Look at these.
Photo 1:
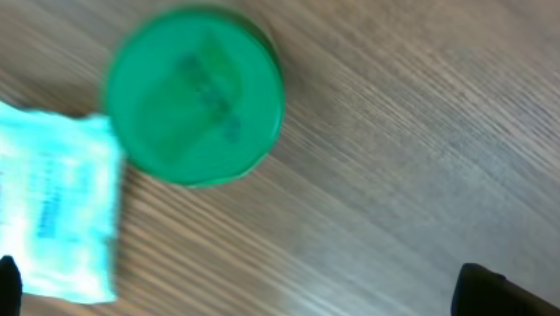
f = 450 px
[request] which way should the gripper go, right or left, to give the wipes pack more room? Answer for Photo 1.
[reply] right
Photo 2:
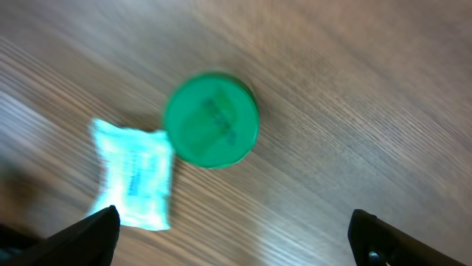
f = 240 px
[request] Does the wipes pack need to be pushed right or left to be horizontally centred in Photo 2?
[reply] right
